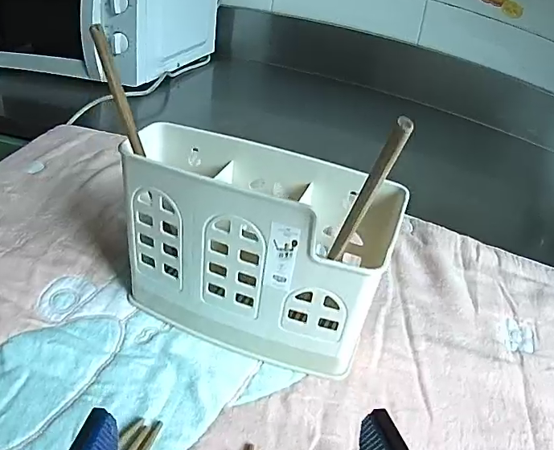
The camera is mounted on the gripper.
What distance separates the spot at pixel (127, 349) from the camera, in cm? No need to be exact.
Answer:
37 centimeters
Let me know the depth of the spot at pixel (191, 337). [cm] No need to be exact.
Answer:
39 centimeters
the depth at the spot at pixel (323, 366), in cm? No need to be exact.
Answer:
37 centimeters
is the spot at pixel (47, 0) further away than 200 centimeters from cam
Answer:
no
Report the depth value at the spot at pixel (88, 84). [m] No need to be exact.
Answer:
0.89 meters
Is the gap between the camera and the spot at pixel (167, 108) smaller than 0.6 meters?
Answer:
no
